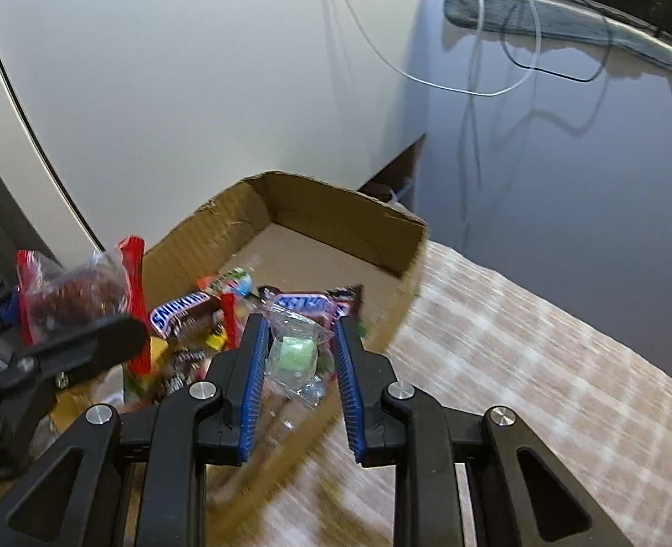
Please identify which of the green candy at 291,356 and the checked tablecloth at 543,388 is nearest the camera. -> The green candy
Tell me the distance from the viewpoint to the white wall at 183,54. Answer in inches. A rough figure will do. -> 9 inches
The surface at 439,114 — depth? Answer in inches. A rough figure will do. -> 24 inches
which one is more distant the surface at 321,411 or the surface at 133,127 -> The surface at 133,127
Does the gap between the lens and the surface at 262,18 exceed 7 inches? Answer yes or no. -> Yes
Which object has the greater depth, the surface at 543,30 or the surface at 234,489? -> The surface at 543,30
